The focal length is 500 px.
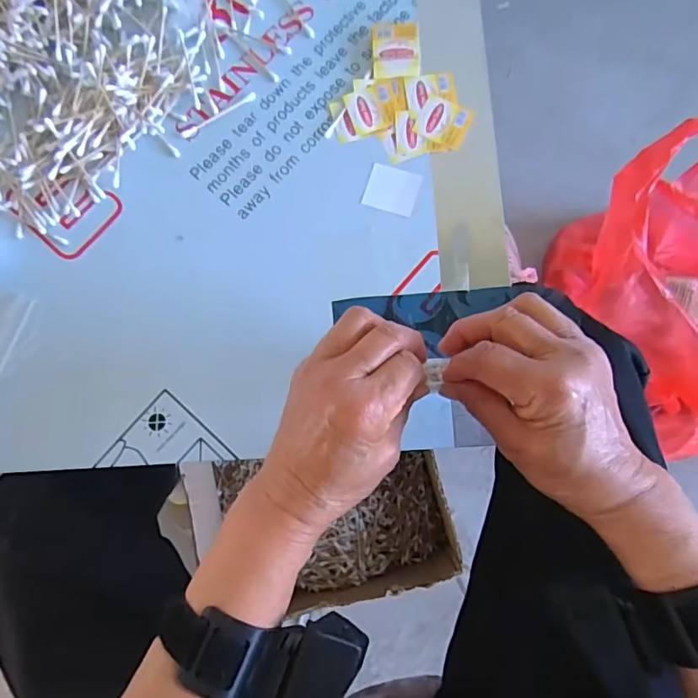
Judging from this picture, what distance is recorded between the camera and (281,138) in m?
0.436

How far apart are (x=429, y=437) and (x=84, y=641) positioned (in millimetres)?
300

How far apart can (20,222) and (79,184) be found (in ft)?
0.198

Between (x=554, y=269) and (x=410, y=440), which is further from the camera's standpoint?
(x=554, y=269)

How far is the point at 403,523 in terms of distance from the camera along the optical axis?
0.760m

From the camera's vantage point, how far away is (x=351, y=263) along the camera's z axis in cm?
41.8

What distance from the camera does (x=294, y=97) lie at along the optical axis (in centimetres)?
44.0

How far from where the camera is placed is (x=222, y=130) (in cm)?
43.9

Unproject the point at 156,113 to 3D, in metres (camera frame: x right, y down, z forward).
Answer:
(-0.167, -0.205, 0.433)

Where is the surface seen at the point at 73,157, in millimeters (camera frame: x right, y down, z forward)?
(-233, -162, 422)

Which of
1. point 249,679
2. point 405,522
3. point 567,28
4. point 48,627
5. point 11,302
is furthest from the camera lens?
point 567,28

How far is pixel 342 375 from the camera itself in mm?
259

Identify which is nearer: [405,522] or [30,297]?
[30,297]

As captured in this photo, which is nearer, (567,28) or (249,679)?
(249,679)

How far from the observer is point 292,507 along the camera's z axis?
0.863 feet

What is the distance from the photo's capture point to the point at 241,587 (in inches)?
10.05

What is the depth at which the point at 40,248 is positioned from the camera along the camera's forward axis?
0.426 metres

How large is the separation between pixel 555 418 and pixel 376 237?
0.231 meters

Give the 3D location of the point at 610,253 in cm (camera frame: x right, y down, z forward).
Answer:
(34.2, -12.5, 65.1)

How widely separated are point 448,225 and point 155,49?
298 mm

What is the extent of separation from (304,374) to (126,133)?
299 millimetres

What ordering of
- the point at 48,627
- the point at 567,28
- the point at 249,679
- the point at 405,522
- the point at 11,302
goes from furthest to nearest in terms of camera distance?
the point at 567,28, the point at 405,522, the point at 11,302, the point at 48,627, the point at 249,679

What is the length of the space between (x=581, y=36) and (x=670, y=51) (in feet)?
0.522
